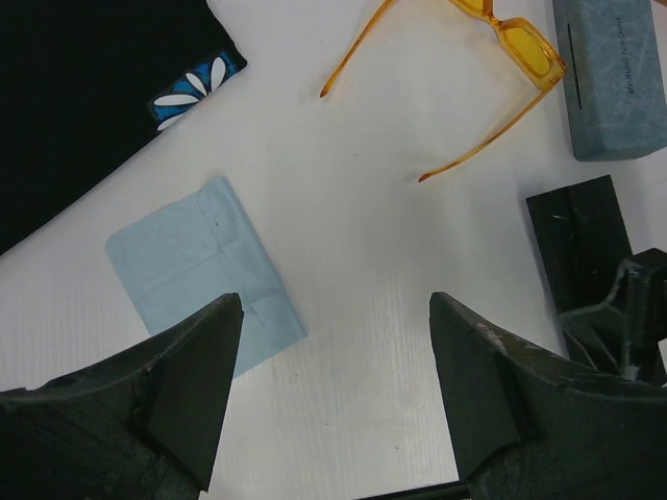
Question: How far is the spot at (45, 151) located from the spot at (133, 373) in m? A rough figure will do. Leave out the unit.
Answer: 0.28

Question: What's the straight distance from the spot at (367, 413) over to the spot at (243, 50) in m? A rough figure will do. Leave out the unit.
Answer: 0.30

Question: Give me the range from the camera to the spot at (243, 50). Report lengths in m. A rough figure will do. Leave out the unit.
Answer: 0.32

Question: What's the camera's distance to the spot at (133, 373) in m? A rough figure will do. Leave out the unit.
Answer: 0.08

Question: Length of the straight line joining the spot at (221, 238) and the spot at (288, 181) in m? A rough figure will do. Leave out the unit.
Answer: 0.07

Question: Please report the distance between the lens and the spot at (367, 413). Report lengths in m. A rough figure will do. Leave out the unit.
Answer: 0.31

